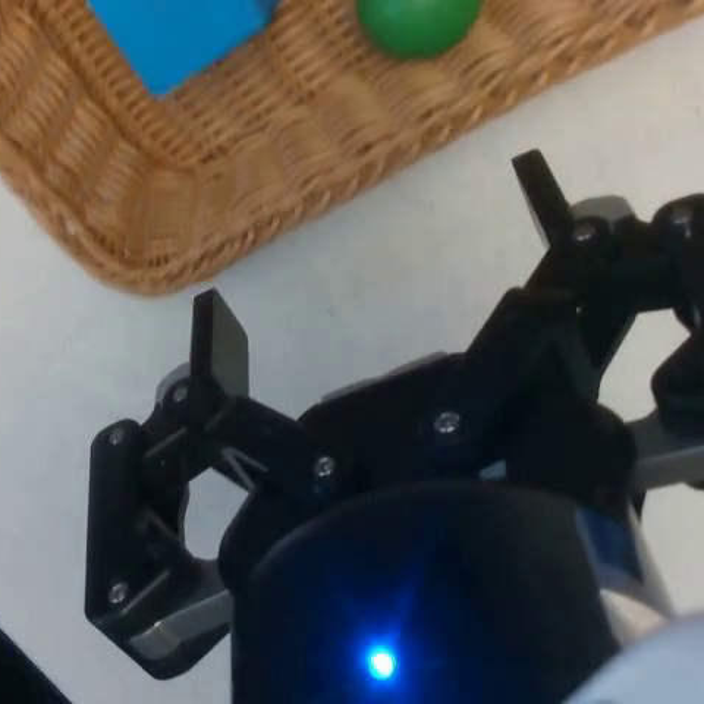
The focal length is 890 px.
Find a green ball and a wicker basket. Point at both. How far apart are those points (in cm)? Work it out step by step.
Green ball: pixel (420, 22), depth ~ 32.1 cm
Wicker basket: pixel (159, 192), depth ~ 39.0 cm
Difference in the image plane ~ 11.2 cm
Depth difference = 39.0 - 32.1 = 6.9 cm
Total distance = sqrt(difference in the image plane**2 + depth difference**2) = sqrt(11.2**2 + 6.9**2) = 13.2 cm
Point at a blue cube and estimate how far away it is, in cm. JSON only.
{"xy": [175, 33], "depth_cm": 30.8}
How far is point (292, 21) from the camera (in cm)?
35.4
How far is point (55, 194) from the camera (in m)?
0.35
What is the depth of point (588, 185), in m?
0.39
